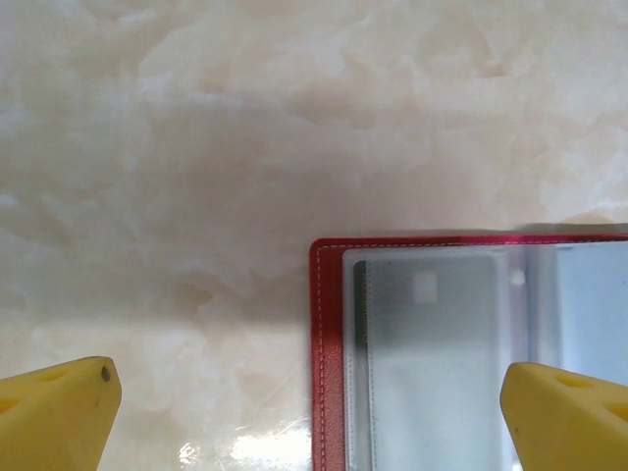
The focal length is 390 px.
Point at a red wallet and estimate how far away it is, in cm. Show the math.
Location: (500, 282)
Edge pixels: (311, 352), (607, 352)
Size in pixels = 607 − 311 = 296 px
Real size ≈ 11.5 cm
Distance = focal length × real size / size in pixels = 390 × 11.5 / 296 = 15.2 cm
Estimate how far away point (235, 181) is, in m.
0.147
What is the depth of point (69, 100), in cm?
14.4
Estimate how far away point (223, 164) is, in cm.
14.7
